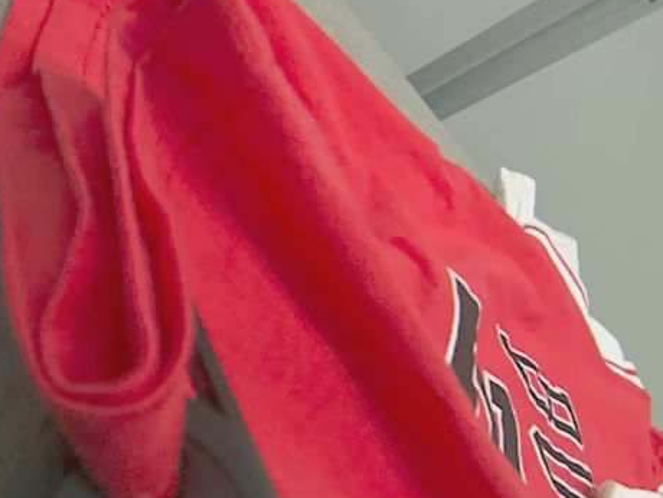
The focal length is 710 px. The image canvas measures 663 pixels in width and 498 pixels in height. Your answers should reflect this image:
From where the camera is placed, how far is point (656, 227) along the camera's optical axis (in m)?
0.892

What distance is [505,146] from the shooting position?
825 millimetres

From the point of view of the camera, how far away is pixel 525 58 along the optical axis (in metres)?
0.752

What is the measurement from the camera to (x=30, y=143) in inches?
4.92

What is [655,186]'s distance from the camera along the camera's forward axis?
85.3 cm

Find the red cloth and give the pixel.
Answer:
[322,253]

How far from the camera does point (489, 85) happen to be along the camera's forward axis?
2.532 feet

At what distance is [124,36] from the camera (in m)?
0.162

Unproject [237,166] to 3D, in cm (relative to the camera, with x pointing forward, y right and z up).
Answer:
(17.0, -2.2, 2.0)

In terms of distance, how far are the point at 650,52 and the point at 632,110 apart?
62mm

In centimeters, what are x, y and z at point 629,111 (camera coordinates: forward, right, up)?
(79.3, 27.9, 13.3)

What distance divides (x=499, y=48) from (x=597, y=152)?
165 millimetres

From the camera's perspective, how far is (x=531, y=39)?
73.5 centimetres
